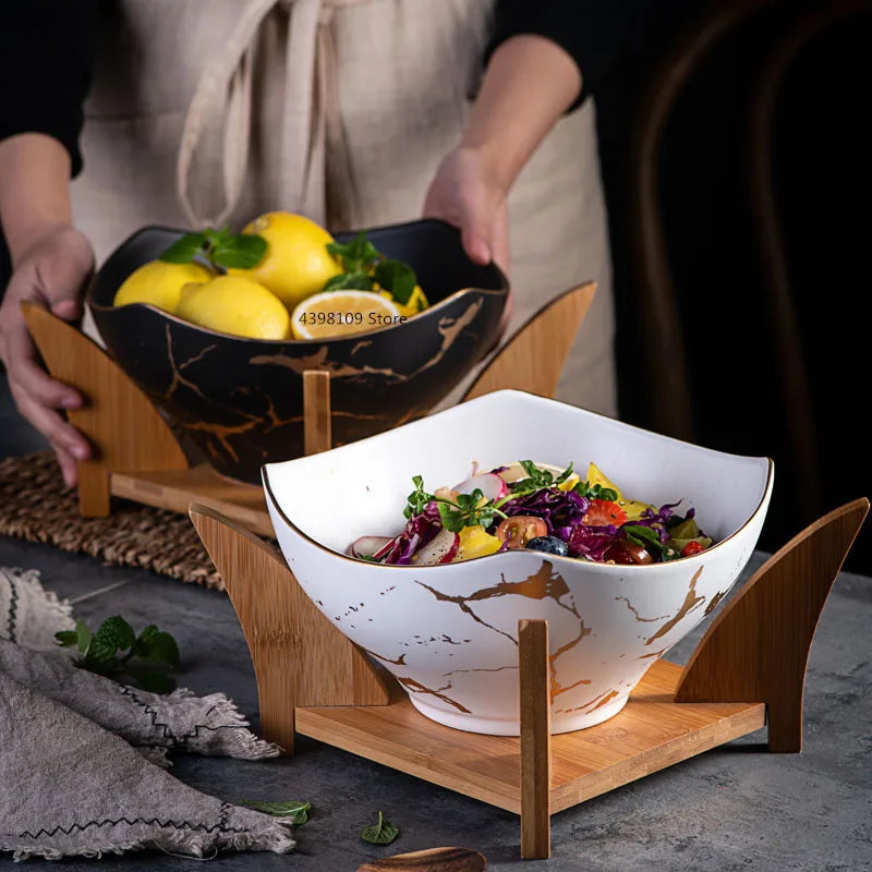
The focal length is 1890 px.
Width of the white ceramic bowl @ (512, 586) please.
0.209 meters.
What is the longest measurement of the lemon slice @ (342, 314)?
0.065 meters.
